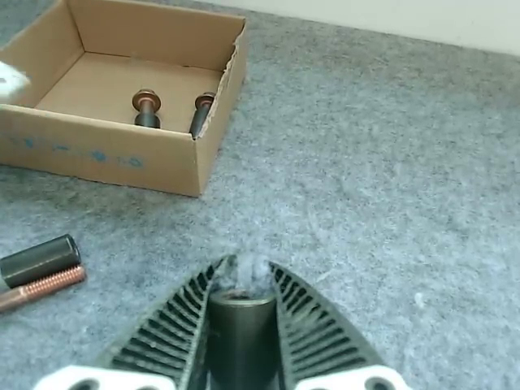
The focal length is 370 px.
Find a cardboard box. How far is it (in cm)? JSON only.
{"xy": [87, 54], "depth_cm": 32.7}
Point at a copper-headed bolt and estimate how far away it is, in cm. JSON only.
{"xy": [24, 294], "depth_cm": 18.3}
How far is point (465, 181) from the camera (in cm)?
26.0
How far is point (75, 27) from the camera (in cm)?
31.2
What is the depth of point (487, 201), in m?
0.25
